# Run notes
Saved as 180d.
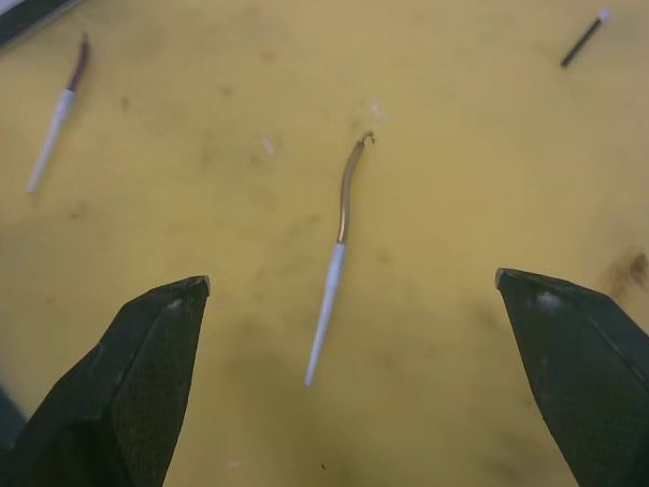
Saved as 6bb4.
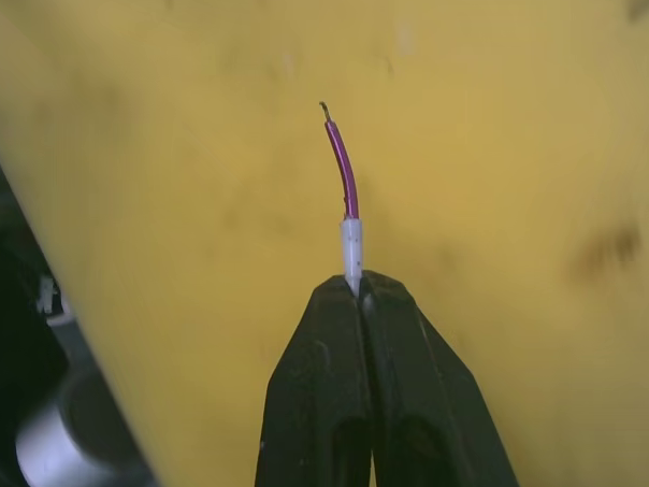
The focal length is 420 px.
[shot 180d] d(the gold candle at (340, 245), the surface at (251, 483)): 2.7in
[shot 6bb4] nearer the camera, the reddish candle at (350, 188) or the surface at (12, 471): the reddish candle at (350, 188)
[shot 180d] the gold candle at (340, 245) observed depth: 5.1in
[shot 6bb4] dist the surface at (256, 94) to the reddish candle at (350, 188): 2.4in
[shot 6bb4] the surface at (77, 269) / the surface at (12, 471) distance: 8.0in
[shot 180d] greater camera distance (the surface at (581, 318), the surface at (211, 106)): the surface at (211, 106)
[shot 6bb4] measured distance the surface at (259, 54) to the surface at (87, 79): 2.6in
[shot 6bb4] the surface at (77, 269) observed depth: 5.4in
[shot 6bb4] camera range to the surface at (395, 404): 2.4in
